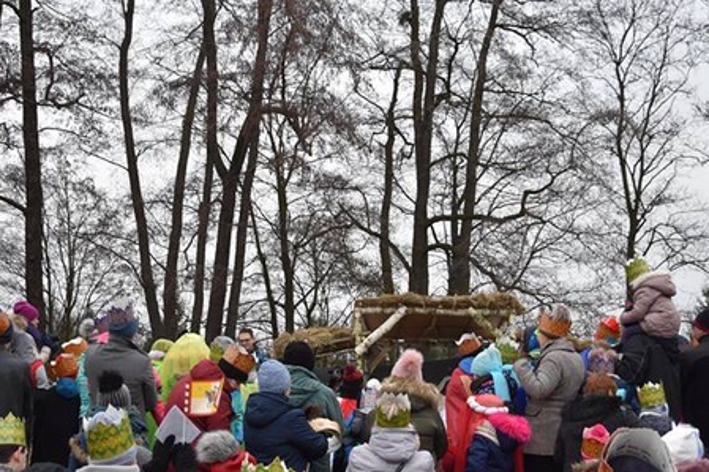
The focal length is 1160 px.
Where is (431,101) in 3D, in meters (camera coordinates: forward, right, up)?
(28.69, 1.90, 3.30)

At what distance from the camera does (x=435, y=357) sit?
18.8 meters

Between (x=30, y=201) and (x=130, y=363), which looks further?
(x=30, y=201)

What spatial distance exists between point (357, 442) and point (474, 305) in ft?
32.0

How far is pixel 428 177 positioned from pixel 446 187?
149 cm

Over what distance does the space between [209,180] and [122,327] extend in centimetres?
1623

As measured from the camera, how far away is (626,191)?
103 ft

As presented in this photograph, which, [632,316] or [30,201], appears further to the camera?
[30,201]

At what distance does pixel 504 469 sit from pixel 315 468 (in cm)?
141

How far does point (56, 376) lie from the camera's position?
10205mm

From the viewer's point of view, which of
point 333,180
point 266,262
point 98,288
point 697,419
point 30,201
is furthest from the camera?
point 98,288

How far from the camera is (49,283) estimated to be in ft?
153

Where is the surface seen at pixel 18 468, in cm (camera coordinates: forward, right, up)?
(591, -171, -118)

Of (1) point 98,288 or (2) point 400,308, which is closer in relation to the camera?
(2) point 400,308

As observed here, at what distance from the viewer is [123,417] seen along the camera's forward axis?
5.77m

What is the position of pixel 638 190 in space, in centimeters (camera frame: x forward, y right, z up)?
(3155, 771, 124)

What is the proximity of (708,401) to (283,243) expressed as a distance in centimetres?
2140

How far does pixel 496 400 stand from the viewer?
28.3 ft

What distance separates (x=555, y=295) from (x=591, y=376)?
2095cm

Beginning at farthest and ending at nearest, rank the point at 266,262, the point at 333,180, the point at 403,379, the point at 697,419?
the point at 266,262 > the point at 333,180 > the point at 697,419 > the point at 403,379

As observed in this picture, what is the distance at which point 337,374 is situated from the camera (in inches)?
663

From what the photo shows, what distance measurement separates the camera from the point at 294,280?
34.2 metres

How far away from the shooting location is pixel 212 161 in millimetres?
25149
